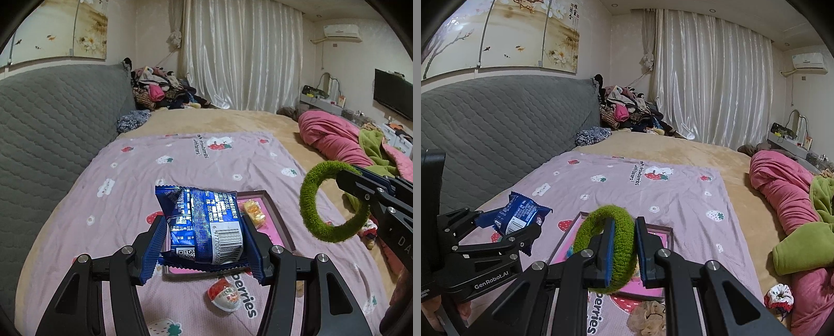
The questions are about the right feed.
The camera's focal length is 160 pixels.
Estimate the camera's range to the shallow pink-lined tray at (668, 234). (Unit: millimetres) 449 millimetres
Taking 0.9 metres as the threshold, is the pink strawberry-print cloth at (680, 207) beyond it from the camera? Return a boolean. false
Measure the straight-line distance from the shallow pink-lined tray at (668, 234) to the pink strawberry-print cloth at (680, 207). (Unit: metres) 0.144 metres
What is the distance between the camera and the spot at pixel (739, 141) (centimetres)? 229.2 centimetres
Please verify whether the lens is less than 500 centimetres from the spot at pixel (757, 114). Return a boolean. true
